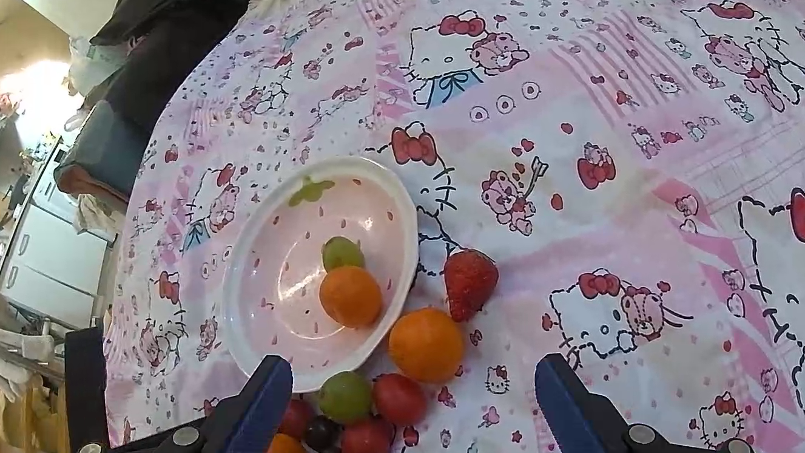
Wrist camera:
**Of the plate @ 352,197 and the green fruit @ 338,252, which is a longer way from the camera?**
the plate

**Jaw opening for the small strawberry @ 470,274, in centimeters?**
3.0 cm

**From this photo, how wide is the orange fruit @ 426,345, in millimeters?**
43 mm

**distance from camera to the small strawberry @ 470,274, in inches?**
8.2 in

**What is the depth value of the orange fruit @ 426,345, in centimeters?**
20.0 cm

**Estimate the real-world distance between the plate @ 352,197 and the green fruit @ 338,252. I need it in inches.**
2.6 in

